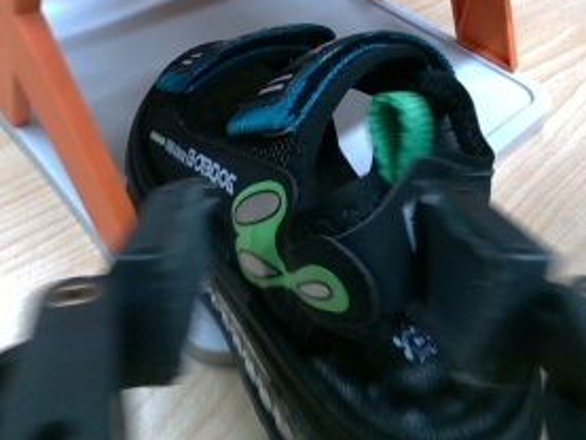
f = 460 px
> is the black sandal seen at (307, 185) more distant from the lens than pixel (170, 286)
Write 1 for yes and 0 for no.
1
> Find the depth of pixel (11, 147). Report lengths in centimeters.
About 20.1 centimeters.
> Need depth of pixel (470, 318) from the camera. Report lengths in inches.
That's 3.1 inches.
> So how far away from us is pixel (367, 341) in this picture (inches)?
3.8 inches or so.
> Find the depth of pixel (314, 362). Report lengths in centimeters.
Close to 10.1 centimeters.
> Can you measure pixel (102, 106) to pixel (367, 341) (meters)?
Roughly 0.175 meters in a straight line.
